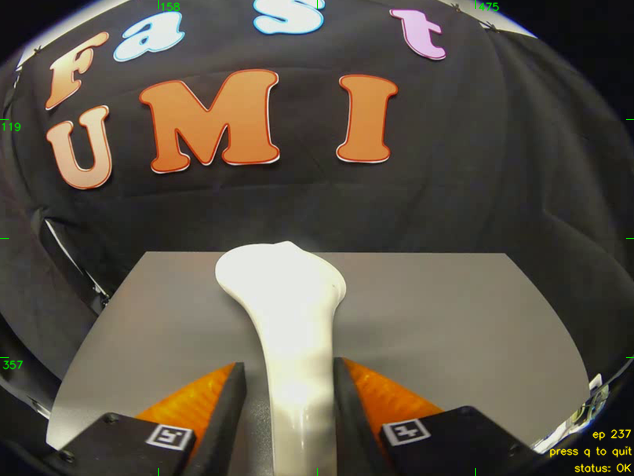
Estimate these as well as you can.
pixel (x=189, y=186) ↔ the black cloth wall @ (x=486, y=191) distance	103.9 cm
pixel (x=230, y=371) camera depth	12.0 cm
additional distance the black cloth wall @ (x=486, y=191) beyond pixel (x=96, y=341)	68.2 cm
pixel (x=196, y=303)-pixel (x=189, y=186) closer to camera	Pixel (x=196, y=303)
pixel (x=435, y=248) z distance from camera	97.1 cm
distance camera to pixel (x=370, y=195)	82.1 cm
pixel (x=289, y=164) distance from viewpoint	71.7 cm
